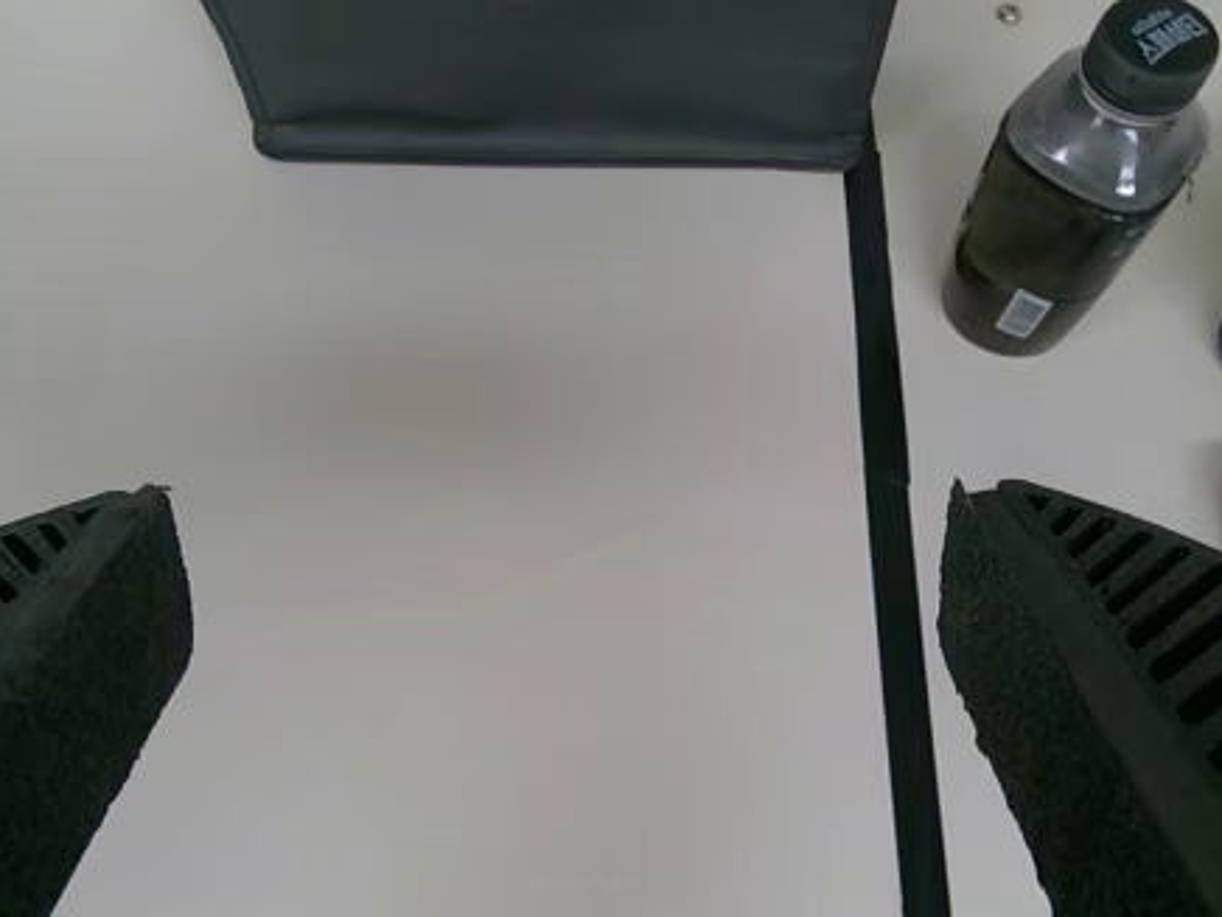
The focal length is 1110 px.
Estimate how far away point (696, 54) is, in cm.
49.1
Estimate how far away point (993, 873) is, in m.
0.412
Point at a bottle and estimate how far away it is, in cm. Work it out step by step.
Position in the image: (1100, 144)
Edges: (1007, 116), (1150, 225)
Size in pixels = √((1150 - 1007)² + (225 - 116)²) = 180 px
Physical size ≈ 6.7 cm
Distance from the camera = focal length · physical size / size in pixels = 1110 · 6.7 / 180 = 41.3 cm
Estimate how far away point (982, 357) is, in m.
0.508
